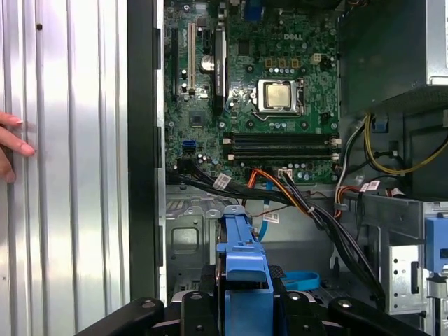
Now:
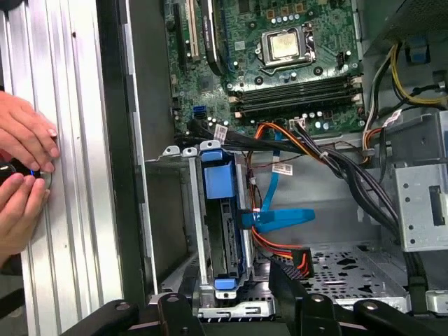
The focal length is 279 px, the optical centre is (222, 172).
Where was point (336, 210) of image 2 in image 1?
[303, 250]
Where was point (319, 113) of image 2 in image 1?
[302, 165]
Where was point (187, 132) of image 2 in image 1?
[175, 166]
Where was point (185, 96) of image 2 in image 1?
[174, 127]
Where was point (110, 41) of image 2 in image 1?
[140, 87]
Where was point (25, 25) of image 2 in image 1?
out of view
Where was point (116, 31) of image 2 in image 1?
[149, 77]
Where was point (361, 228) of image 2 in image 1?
[322, 267]
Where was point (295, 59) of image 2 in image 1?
[286, 110]
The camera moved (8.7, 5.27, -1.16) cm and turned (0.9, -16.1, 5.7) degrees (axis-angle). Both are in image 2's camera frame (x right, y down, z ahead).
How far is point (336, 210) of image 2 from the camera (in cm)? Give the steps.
Match in image 1: (303, 250)
Lens distortion: small
Without the rotation = (303, 250) rotated by (-0.9, 16.1, -5.7) degrees = (408, 252)
Shift in x = 408 - 336 = 72 px
Pixels from centre = 408 - 222 = 186 px
Depth = (focal length × move right - pixels from centre × move ahead) / shift = (279 × 8.7 - 186 × (-1.16)) / 72 = (2427.3 - (-215.76)) / 72 = 2643.06 / 72 = 36.7 cm
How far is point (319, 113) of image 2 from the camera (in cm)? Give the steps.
Match in image 1: (302, 165)
Lens distortion: small
Without the rotation = (302, 165) rotated by (-0.9, 16.1, -5.7) degrees = (396, 156)
Shift in x = 396 - 319 = 77 px
Pixels from centre = 396 - 222 = 174 px
Depth = (focal length × move right - pixels from centre × move ahead) / shift = (279 × 8.7 - 174 × (-1.16)) / 77 = (2427.3 - (-201.84)) / 77 = 2629.14 / 77 = 34.1 cm
